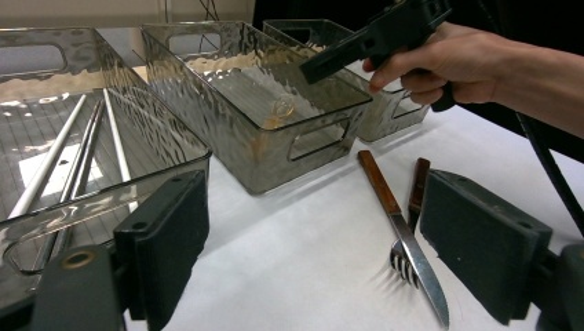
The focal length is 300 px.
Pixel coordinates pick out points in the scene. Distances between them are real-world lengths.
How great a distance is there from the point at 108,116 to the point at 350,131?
27.3cm

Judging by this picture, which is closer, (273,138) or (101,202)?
(101,202)

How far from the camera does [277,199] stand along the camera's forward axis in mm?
290

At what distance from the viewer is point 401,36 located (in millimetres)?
248

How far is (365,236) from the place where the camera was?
0.274 m

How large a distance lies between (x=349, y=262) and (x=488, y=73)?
19.9 cm

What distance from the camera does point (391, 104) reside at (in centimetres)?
36.6

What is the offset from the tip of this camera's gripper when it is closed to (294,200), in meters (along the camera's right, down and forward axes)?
(-0.008, 0.026, 0.178)

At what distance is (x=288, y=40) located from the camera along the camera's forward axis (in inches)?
17.60

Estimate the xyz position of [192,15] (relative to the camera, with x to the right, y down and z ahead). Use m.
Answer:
(-0.510, -0.764, 1.517)

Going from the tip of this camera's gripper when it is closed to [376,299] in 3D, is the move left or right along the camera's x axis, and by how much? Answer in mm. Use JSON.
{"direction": "right", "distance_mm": 55}

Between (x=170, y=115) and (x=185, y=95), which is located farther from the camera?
(x=185, y=95)

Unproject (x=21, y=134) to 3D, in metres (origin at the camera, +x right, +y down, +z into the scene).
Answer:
(-0.264, -0.030, 0.289)

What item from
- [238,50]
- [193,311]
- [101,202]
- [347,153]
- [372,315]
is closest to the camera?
[101,202]

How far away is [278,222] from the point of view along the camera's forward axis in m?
0.268

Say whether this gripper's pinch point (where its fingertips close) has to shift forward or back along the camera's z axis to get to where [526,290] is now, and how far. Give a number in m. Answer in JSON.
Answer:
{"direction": "back", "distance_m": 0.046}

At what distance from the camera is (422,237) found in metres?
0.283

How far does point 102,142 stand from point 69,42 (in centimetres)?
12.5

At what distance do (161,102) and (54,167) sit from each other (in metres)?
0.120

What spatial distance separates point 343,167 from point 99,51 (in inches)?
12.22

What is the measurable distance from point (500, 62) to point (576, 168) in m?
0.341

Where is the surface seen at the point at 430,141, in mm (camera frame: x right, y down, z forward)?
(201, -35, 433)

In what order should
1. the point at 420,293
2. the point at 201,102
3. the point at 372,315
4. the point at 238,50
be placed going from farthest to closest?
the point at 238,50, the point at 201,102, the point at 420,293, the point at 372,315

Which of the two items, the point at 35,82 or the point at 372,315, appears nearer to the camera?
the point at 372,315

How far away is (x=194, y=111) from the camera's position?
0.318 metres

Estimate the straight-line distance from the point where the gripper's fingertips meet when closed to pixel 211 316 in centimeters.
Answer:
13.9

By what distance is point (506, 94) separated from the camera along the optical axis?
0.259 meters
